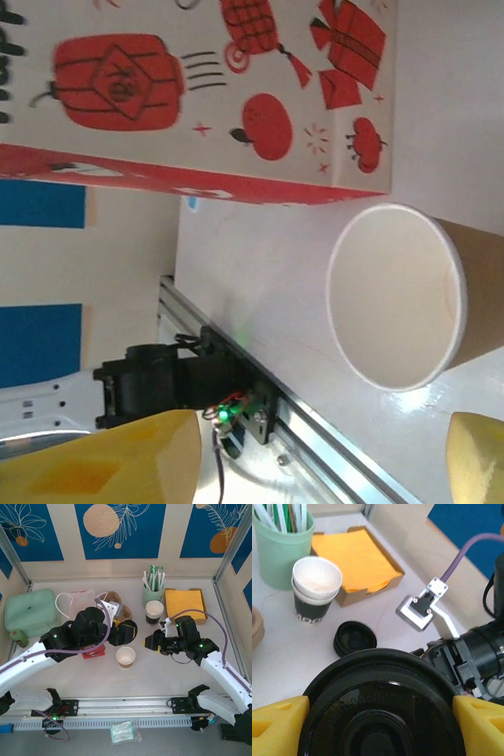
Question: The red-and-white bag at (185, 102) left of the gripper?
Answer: yes

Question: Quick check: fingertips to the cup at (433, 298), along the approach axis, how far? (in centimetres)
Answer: 18.7 centimetres

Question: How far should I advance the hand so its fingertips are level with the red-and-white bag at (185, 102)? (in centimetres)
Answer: 18.0 centimetres

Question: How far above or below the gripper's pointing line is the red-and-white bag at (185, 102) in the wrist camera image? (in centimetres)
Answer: up 4.7 centimetres

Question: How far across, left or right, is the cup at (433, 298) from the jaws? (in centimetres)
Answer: right 7.3 centimetres

